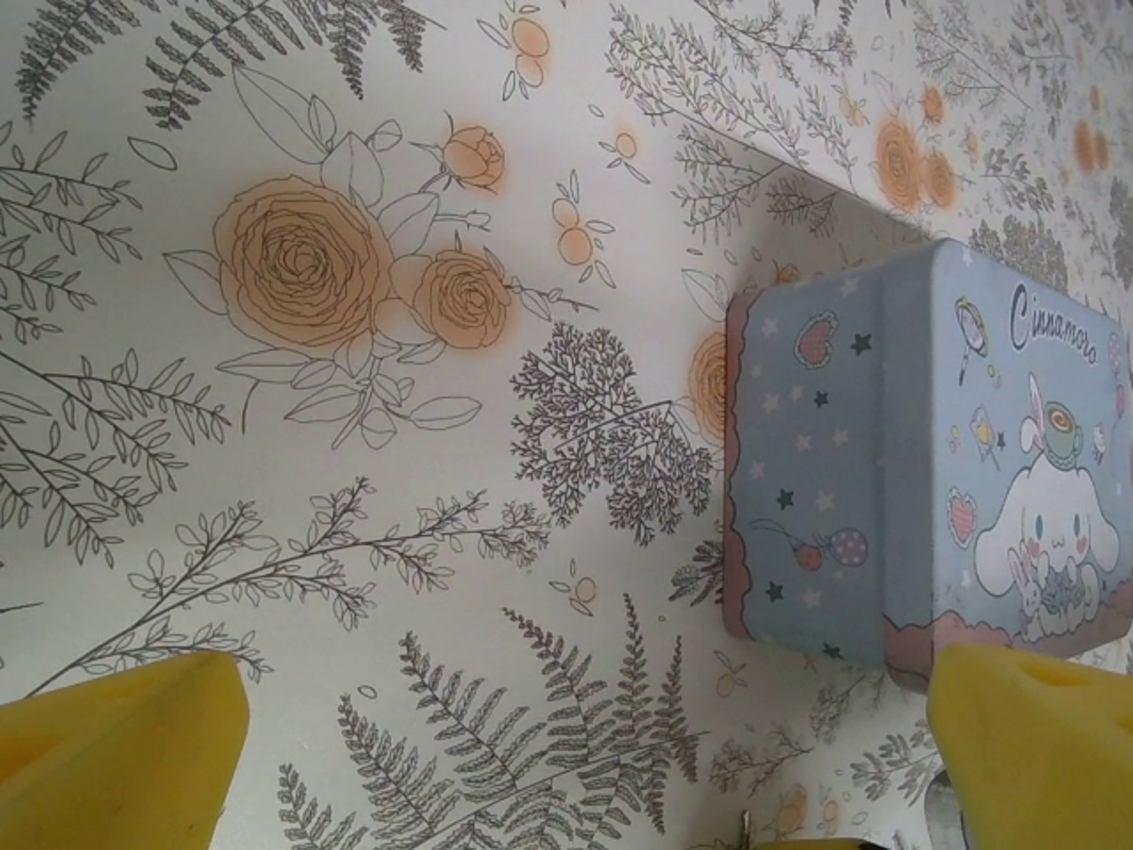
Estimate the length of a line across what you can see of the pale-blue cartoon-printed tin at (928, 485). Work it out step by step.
Real span ≈ 11.7 cm
Endpoints: (928, 245), (928, 679)
Span in the image = 679 - 245 = 434 px
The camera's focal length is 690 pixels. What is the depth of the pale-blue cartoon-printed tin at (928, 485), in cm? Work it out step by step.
Distance from the camera = focal length * real span / span in the image = 690 * 11.7 / 434 = 18.6 cm
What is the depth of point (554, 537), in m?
0.198
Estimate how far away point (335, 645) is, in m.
0.159
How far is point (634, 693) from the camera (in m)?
0.213
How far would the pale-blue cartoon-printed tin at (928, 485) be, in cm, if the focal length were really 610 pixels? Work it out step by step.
Distance from the camera = focal length * real span / span in the image = 610 * 11.7 / 434 = 16.4 cm
